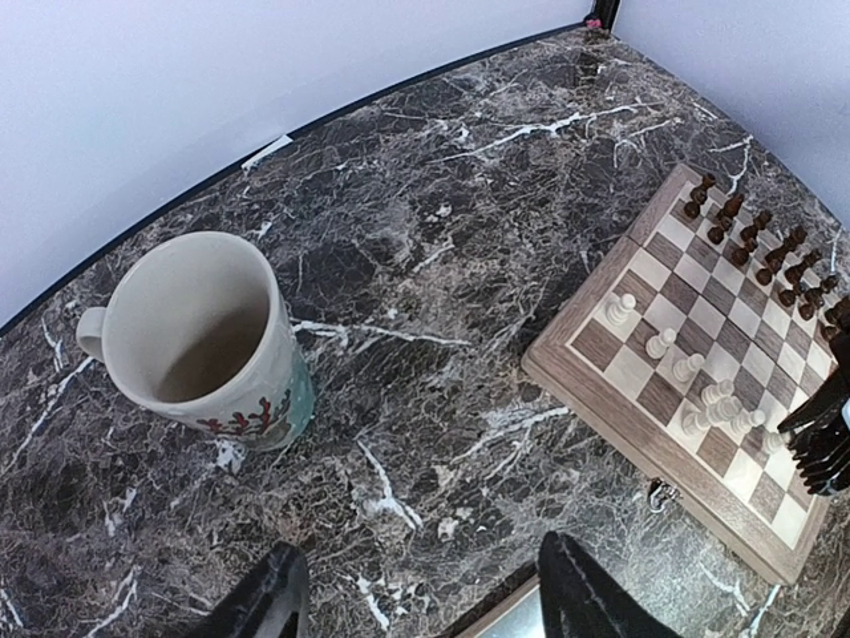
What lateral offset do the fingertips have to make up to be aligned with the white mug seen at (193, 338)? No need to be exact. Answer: 141 mm left.
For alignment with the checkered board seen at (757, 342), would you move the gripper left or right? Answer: I'd say right.
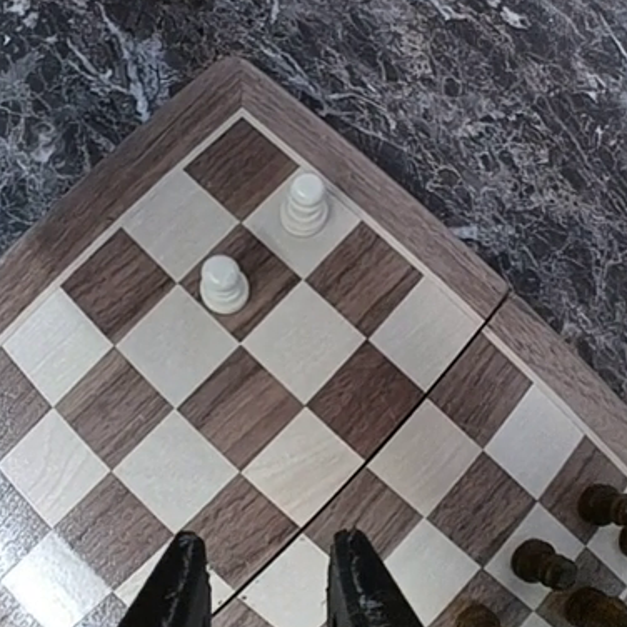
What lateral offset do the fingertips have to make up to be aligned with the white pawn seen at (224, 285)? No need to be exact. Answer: 13 mm left.
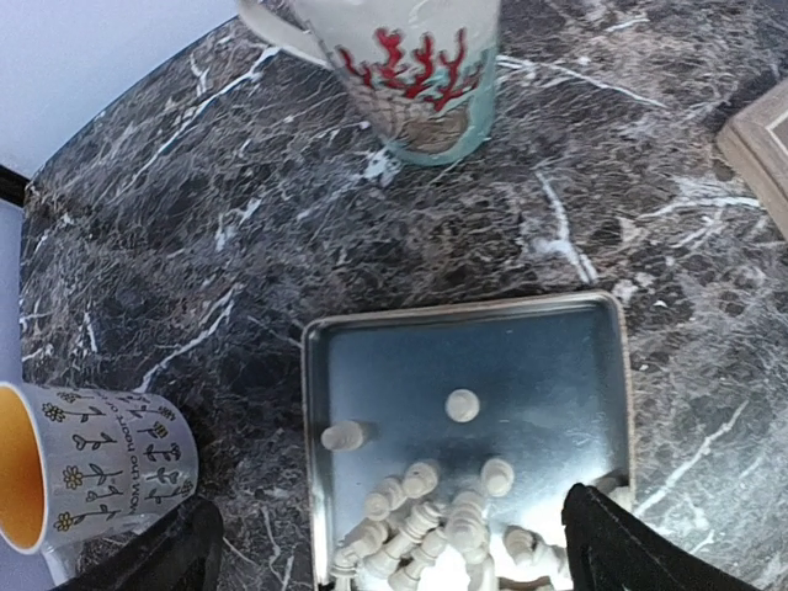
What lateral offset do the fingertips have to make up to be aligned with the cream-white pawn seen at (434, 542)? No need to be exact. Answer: 23 mm right.
